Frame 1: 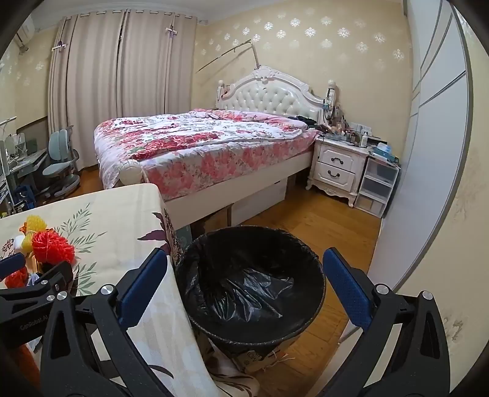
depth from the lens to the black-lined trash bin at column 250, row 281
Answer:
40.5 cm
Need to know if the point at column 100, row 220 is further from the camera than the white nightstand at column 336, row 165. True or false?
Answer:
false
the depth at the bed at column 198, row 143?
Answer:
86.0 cm
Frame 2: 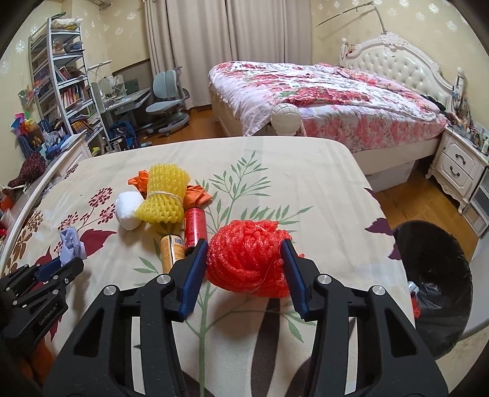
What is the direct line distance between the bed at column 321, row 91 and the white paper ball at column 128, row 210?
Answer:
73.1 cm
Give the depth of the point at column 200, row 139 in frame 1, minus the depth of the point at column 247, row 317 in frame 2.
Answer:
77.1 cm
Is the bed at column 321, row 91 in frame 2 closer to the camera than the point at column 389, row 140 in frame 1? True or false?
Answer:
true
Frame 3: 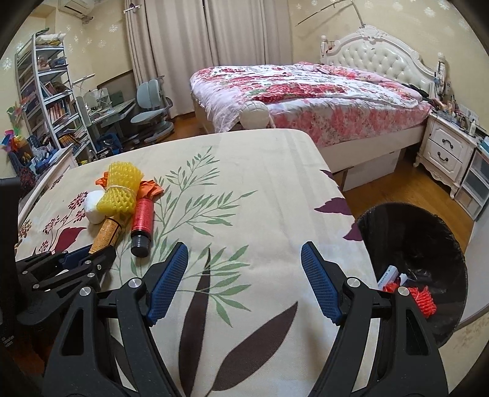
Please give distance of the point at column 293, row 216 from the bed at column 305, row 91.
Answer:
66.2 cm
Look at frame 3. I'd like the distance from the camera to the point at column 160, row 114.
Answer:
199.2 cm
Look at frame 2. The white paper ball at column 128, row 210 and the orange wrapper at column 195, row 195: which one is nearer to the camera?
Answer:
the white paper ball
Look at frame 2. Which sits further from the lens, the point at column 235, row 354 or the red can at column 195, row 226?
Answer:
the red can at column 195, row 226
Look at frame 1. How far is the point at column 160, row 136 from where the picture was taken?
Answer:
89.0 cm
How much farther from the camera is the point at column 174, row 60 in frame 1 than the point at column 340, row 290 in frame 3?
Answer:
233.3 cm
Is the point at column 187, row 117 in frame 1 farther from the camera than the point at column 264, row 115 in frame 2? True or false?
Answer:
true
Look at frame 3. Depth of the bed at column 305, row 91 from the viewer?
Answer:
64.2 cm
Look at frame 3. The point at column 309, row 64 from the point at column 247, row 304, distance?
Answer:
250.6 cm
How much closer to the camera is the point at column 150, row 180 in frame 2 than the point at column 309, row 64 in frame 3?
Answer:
159.4 cm
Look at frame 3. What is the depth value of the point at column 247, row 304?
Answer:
12.8 cm
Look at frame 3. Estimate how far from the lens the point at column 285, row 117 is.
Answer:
58.7 cm
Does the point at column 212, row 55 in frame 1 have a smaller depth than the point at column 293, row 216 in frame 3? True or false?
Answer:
false
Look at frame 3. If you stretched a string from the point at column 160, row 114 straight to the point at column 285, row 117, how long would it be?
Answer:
197.4 cm
